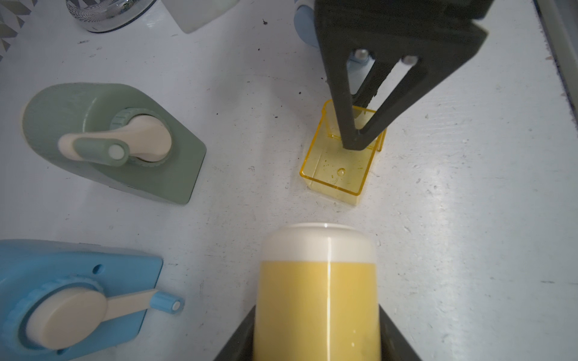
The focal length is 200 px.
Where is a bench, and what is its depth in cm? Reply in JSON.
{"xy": [454, 219], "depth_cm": 14.1}
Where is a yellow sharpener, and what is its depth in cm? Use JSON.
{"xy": [318, 269], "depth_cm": 6.8}
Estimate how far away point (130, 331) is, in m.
0.145
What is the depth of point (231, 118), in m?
0.199
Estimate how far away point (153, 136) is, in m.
0.126
